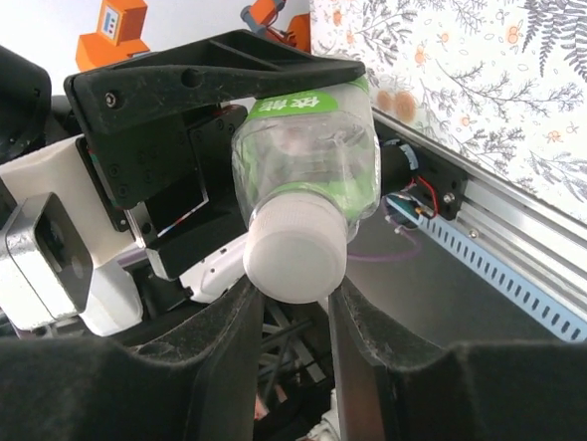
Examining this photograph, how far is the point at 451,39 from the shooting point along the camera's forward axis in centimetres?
39.9

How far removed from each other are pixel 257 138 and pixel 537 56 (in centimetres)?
30.1

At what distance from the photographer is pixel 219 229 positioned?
205 millimetres

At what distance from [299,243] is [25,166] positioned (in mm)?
122

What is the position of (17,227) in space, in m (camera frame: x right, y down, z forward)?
(-0.098, 0.002, 0.139)

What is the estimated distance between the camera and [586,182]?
0.326 meters

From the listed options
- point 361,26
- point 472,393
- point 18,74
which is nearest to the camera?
point 472,393

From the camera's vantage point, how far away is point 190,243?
198 mm

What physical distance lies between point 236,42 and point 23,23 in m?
0.455

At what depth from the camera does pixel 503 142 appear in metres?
0.384

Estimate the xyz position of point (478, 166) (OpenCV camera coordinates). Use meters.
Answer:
(0.203, -0.059, 0.427)

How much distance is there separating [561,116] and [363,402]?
14.25 inches

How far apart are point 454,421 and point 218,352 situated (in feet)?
0.145

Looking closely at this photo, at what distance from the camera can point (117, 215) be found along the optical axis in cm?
19.4

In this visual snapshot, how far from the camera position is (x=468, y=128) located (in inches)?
16.49

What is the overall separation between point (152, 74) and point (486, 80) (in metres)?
0.339

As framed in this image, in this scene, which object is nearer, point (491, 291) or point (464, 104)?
point (464, 104)

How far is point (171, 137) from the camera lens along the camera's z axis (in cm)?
19.7

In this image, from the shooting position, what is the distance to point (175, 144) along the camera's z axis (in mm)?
200

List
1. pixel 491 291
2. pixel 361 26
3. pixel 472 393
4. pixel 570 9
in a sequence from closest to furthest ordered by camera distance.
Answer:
pixel 472 393, pixel 570 9, pixel 491 291, pixel 361 26

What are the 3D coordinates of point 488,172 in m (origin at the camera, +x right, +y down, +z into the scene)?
(0.209, -0.051, 0.416)

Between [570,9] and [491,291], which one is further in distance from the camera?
[491,291]

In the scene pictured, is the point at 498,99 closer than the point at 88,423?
No
